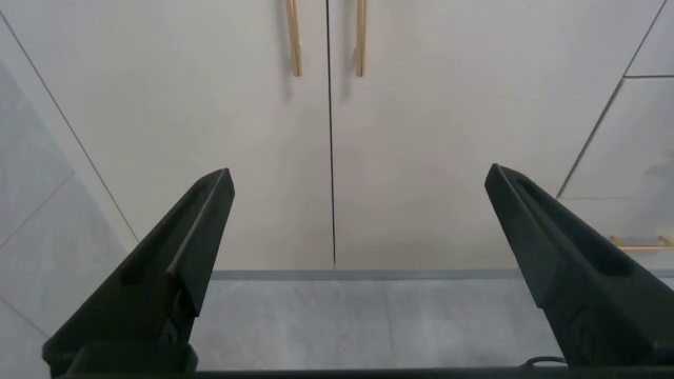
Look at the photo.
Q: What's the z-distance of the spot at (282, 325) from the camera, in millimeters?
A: Close to 723 millimeters.
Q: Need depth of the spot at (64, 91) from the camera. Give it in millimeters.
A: Maybe 447 millimeters.
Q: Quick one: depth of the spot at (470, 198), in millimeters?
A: The depth is 587 millimeters.
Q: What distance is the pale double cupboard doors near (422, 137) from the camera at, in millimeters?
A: 501 millimeters.
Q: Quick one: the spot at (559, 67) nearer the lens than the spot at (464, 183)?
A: Yes.
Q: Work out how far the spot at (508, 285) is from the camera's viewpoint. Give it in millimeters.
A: Close to 787 millimeters.
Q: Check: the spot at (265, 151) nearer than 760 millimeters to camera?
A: Yes.
